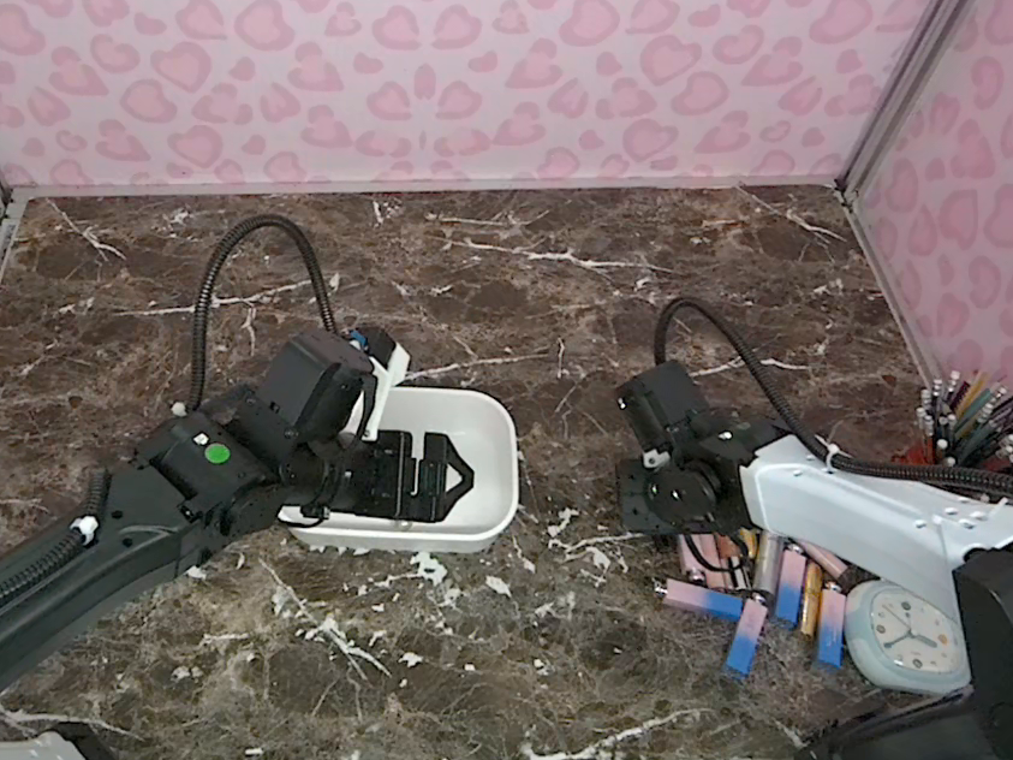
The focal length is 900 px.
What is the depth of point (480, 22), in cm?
108.8
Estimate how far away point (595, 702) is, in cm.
82.1
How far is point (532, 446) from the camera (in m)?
0.989
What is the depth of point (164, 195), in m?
1.251
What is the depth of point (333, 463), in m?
0.650
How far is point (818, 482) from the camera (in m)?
0.593
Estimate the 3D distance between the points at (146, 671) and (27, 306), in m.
0.487
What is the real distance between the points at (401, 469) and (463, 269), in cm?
50.5
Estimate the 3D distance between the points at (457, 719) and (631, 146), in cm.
76.8
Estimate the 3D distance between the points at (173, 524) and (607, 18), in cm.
82.2
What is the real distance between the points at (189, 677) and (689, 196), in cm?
86.9
